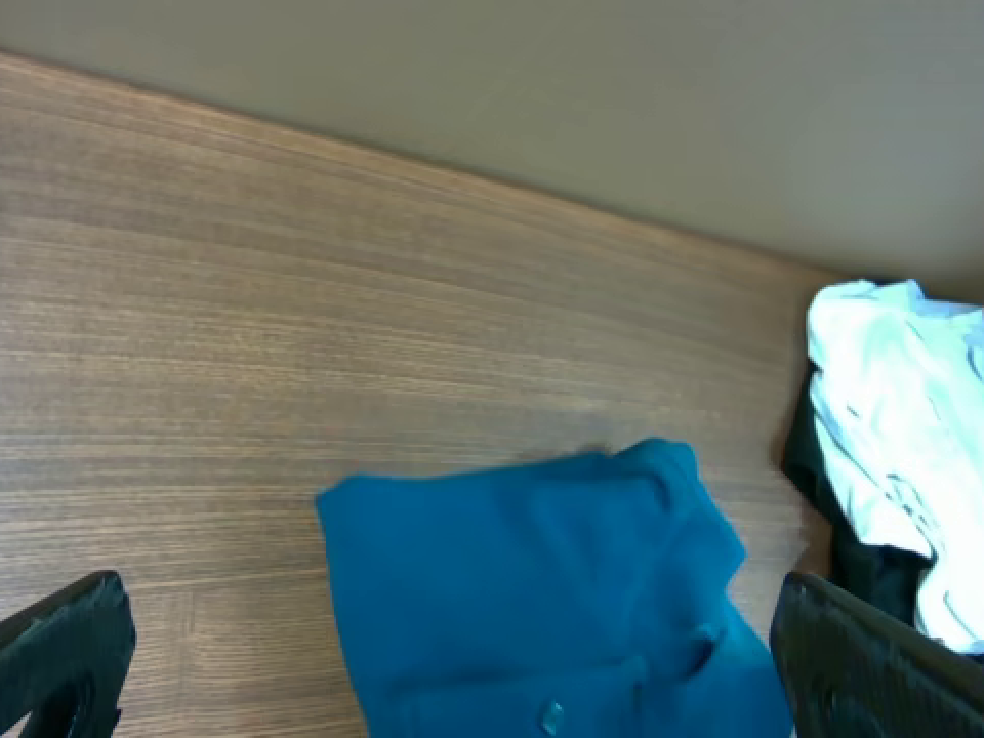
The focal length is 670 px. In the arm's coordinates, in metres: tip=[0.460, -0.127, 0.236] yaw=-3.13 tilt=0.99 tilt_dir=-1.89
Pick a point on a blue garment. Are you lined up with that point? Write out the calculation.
Blue garment: pixel (542, 622)
Going straight down, the gripper lands at: (209, 662)
Gap right in the picture ≈ 0.175 m
Gap up in the picture ≈ 0.026 m
Picture right, in the arm's axes = (cos(yaw), sin(yaw)) = (cos(-3.13), sin(-3.13)) = (-1.000, -0.012)
Picture up, in the arm's axes = (-sin(yaw), cos(yaw)) = (0.012, -1.000)
Move = gap right · picture right + gap up · picture up = 0.175 · (-1.000, -0.012) + 0.026 · (0.012, -1.000) = (-0.175, -0.028) m
New position = tip + move = (0.460, -0.127) + (-0.175, -0.028) = (0.285, -0.155) m
Length of the move = √((-0.175)² + (-0.028)²) = 0.177 m
Lined up (within 0.02 m)? 0.177 ≥ 0.02, so no
